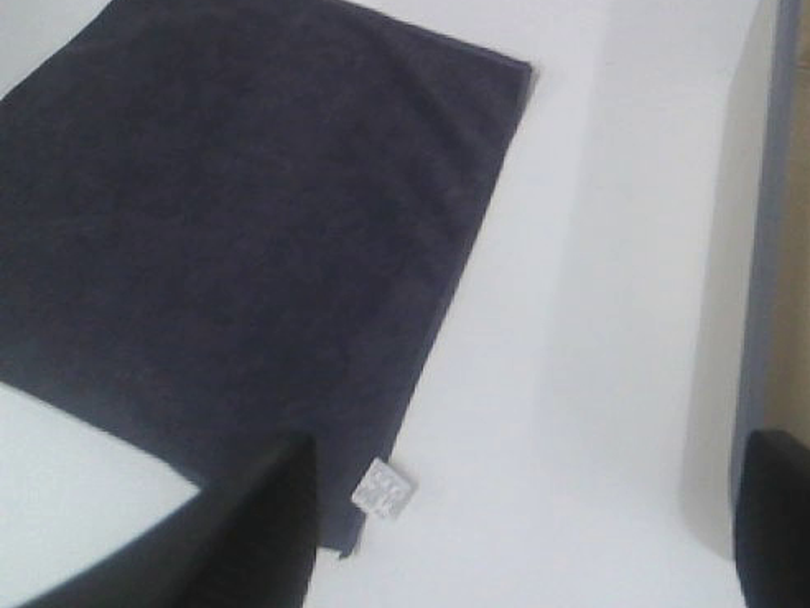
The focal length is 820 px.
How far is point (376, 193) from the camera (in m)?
0.528
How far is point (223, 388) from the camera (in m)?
0.493
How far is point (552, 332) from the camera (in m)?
0.504
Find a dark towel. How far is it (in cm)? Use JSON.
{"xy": [251, 165], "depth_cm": 53.3}
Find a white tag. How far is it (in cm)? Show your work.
Pixel: (382, 493)
Edge pixels: (370, 513), (396, 471)
Apparent size = sqrt((396 - 370)^2 + (513 - 471)^2) = 49 px
True size: about 2.7 cm
Distance from the camera = focal length * true size / apparent size = 820 * 2.7 / 49 = 45.2 cm
